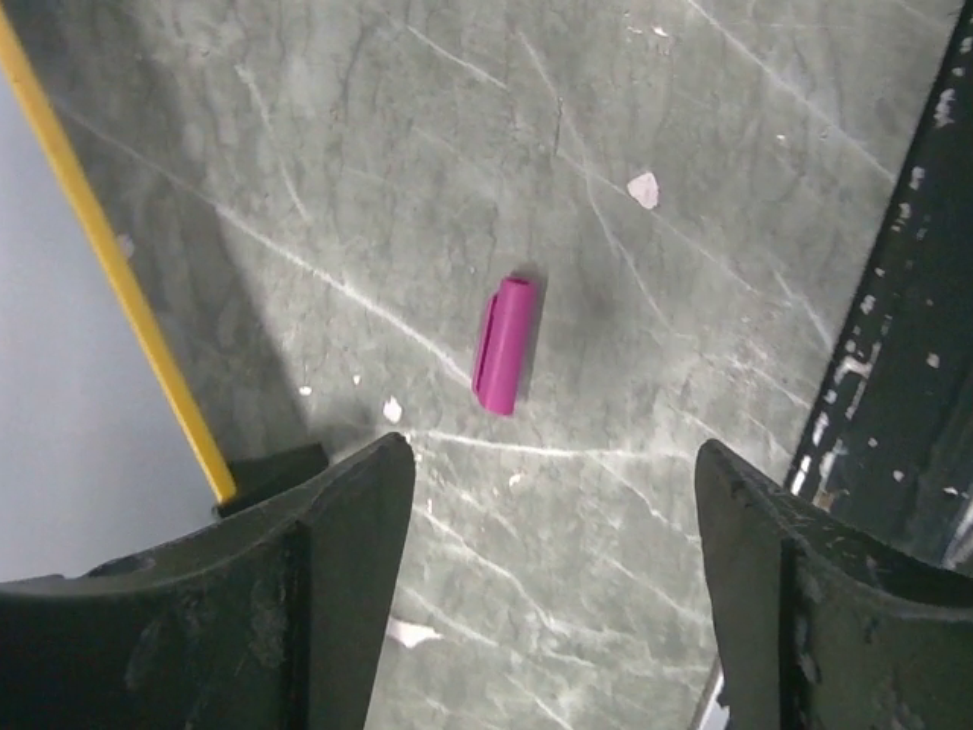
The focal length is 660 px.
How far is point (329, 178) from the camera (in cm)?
19.3
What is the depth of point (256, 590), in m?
0.075
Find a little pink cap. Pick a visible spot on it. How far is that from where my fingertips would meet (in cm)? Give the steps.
Where the fingertips would meet: at (553, 446), depth ≈ 14.9 cm
Little pink cap: at (502, 345), depth ≈ 20.1 cm
Ahead = object depth - fingertip depth = 20.1 - 14.9 = 5.2 cm
Right of the fingertips ≈ -1.8 cm
Down from the fingertips ≈ -2.5 cm
Total distance = √(ahead² + right² + down²) = √(5.2² + (-1.8)² + (-2.5)²) = 6.0 cm
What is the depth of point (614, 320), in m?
0.206
